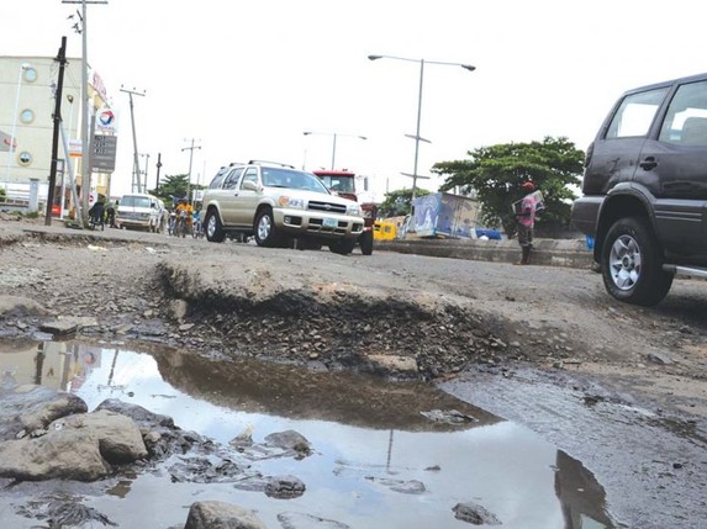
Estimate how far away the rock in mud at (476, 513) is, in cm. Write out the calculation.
Endpoints: (451, 509), (501, 522)
Physical span ≈ 18.2 cm
Span in the image = sqrt((501 - 451)^2 + (522 - 509)^2) = 52 px
Focal length ≈ 730 px
Depth = focal length * physical span / span in the image = 730 * 18.2 / 52 = 255.5 cm
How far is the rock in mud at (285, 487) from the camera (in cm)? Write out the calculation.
Endpoints: (264, 487), (306, 487)
Physical span ≈ 15.9 cm
Span in the image = 306 - 264 = 42 px
Depth = focal length * physical span / span in the image = 730 * 15.9 / 42 = 276.4 cm
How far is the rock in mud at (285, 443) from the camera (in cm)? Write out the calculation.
Endpoints: (266, 436), (311, 453)
Physical span ≈ 22.2 cm
Span in the image = sqrt((311 - 266)^2 + (453 - 436)^2) = 48 px
Depth = focal length * physical span / span in the image = 730 * 22.2 / 48 = 337.6 cm
